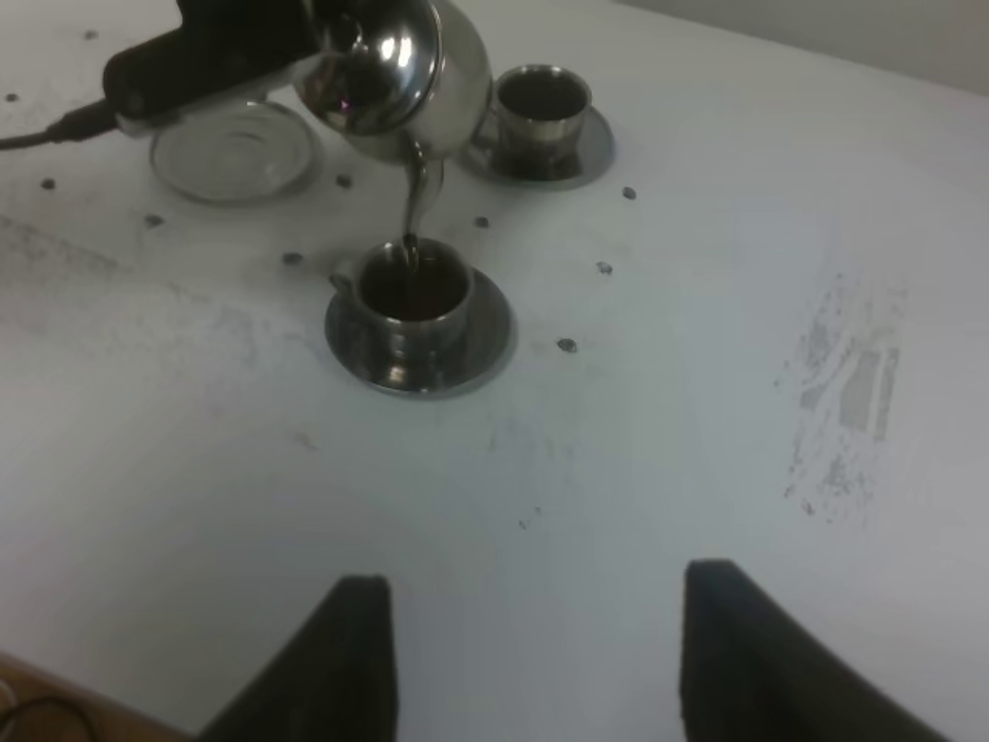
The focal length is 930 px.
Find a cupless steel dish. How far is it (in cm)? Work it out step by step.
Position in the image: (234, 153)
Edge pixels: (152, 170), (317, 137)
Size in the image = √((317 − 152)² + (170 − 137)²) = 168 px
Real size ≈ 9.9 cm
Depth = focal length × real size / size in the image = 930 × 9.9 / 168 = 54.8 cm
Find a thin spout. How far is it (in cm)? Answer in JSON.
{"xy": [419, 183], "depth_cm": 42.5}
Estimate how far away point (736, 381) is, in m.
0.472
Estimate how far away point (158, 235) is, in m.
0.518
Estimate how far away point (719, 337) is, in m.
0.491
